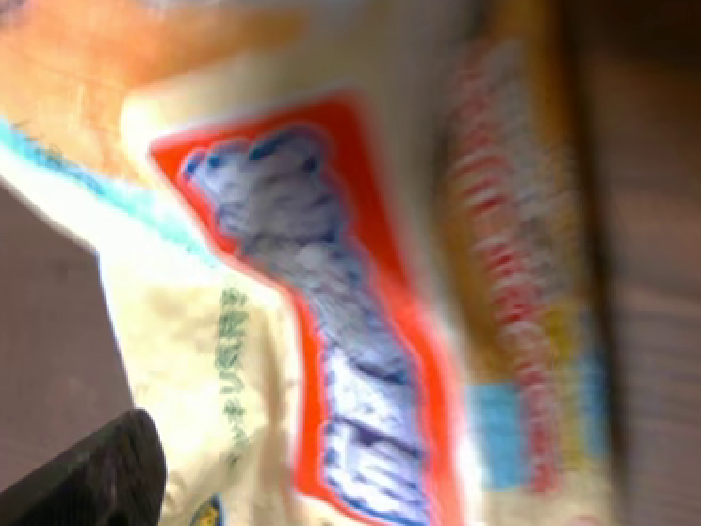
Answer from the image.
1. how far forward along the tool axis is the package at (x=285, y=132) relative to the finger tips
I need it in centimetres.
Around 1.5 centimetres to go.
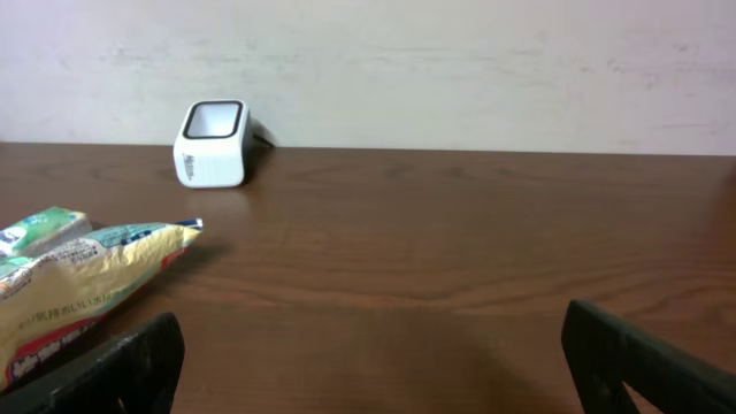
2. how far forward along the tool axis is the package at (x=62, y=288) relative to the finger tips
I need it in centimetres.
Around 13.0 centimetres to go.
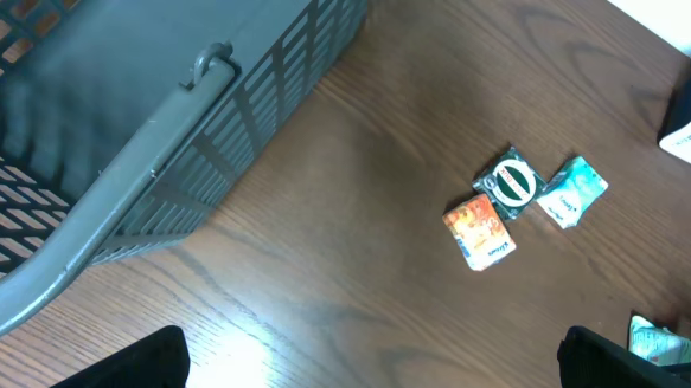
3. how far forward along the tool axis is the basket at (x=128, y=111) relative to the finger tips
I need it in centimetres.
Around 34.9 centimetres to go.
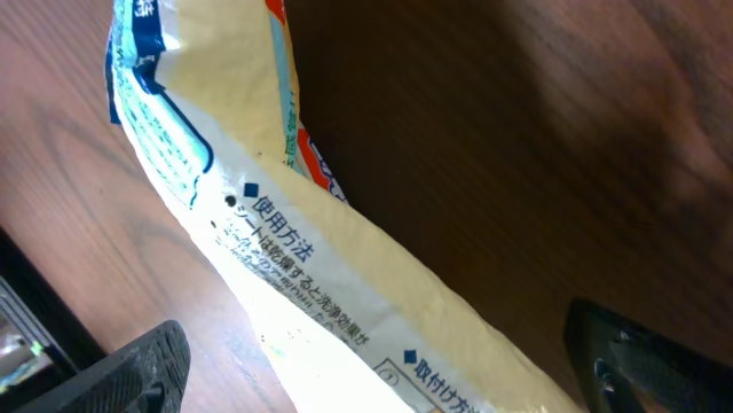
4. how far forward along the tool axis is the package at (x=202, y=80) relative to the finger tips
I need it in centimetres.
Around 0.7 centimetres to go.
